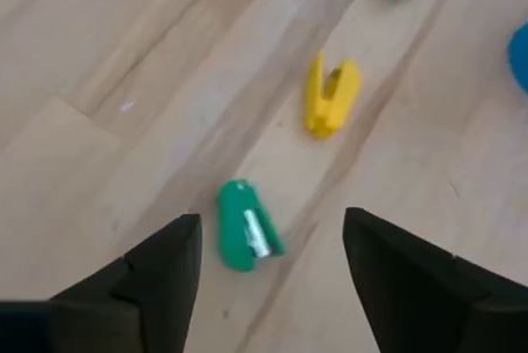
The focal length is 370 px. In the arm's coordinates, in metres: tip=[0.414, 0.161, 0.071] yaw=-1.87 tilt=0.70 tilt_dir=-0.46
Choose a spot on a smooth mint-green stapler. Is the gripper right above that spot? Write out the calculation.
Smooth mint-green stapler: at (251, 242)
Where the gripper would land: (242, 244)
Gap right in the picture: about 0.004 m
Gap up in the picture: about 0.001 m
Picture right, in the arm's axes = (cos(yaw), sin(yaw)) = (cos(-1.87), sin(-1.87)) = (-0.295, -0.956)
Picture up, in the arm's axes = (-sin(yaw), cos(yaw)) = (0.956, -0.295)
Move = gap right * picture right + gap up * picture up = 0.004 * (-0.295, -0.956) + 0.001 * (0.956, -0.295) = (0.000, -0.004) m
Target = tip + move = (0.414, 0.161) + (0.000, -0.004) = (0.414, 0.157) m
Distance to move = sqrt(0.000^2 + (-0.004)^2) = 0.004 m
Lined up (within 0.02 m)? 0.004 < 0.02, so yes
